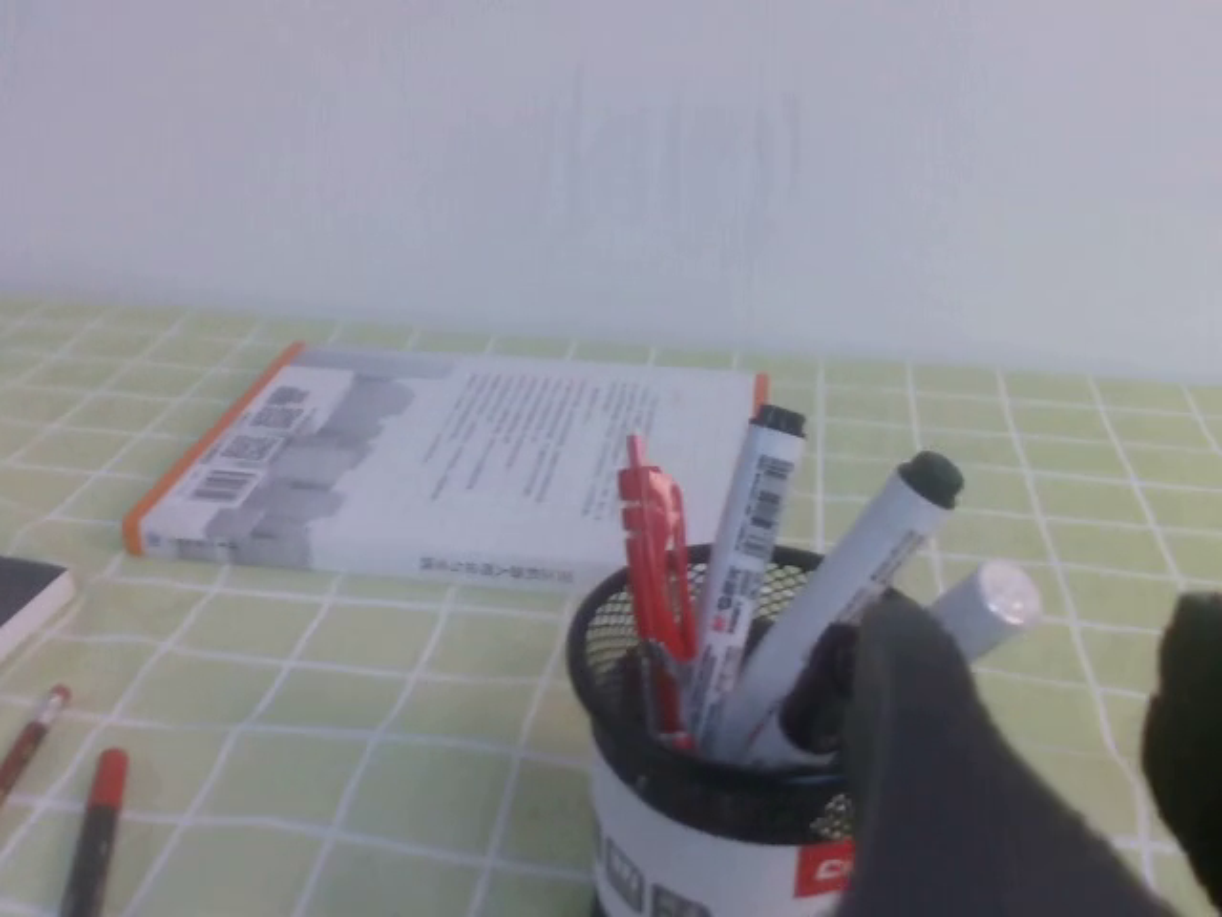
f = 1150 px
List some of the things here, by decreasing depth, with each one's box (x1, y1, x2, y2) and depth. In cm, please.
white book: [124, 344, 768, 588], 51.9 cm
red pen: [59, 749, 128, 917], 32.4 cm
red pen: [619, 436, 695, 747], 29.1 cm
white marker: [687, 405, 806, 751], 29.1 cm
white marker: [710, 451, 964, 762], 27.1 cm
black mesh pen holder: [567, 546, 852, 917], 24.1 cm
white marker: [930, 560, 1043, 661], 23.0 cm

